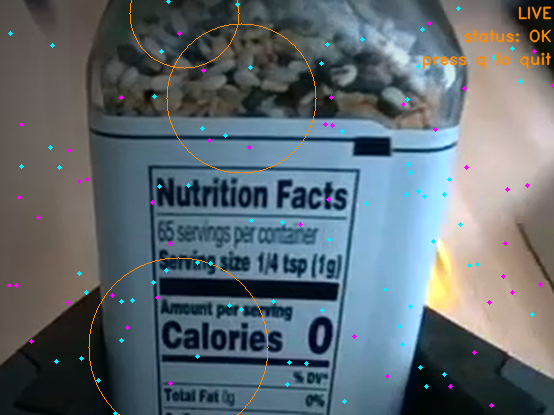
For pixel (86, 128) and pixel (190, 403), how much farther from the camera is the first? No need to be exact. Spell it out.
eleven inches
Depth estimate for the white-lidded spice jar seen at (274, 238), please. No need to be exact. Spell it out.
three inches
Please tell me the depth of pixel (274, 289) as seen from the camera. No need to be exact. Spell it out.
three inches
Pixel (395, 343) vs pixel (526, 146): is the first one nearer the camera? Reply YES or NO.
YES
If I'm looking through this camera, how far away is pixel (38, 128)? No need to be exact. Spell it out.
fourteen inches
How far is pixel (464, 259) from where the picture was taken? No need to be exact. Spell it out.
sixteen inches
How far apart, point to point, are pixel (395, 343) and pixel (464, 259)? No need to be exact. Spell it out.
thirteen inches
